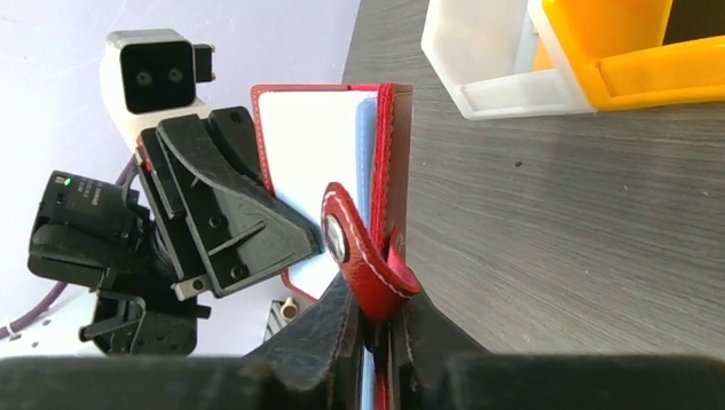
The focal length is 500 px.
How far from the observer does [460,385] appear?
40 millimetres

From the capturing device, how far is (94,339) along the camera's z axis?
35.1 cm

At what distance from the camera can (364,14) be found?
2.247ft

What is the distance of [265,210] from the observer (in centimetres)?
23.3

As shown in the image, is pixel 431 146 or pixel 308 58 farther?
pixel 308 58

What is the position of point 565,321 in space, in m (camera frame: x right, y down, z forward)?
(0.122, 0.070, 0.289)

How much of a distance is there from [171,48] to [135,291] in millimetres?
165

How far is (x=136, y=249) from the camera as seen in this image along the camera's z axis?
33.4 cm

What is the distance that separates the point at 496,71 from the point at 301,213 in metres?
0.217

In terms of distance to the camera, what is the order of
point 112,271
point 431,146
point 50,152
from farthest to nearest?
point 50,152
point 431,146
point 112,271

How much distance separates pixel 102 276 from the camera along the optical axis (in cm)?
33.5

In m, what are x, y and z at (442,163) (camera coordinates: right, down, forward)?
(0.072, -0.037, 0.442)

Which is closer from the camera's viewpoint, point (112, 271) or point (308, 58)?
point (112, 271)

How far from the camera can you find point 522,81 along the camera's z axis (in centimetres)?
29.3

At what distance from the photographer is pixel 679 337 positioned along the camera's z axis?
0.742ft

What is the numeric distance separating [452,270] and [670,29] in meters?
0.226

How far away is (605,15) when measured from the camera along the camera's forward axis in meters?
0.244

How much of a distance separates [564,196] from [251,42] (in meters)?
0.565

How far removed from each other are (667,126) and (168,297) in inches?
13.08

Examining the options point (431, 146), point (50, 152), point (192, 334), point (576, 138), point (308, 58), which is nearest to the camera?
point (576, 138)

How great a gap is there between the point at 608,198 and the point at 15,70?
0.702 m

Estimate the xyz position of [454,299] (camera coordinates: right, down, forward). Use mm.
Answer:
(74, 76, 392)

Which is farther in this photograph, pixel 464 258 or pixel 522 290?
pixel 464 258
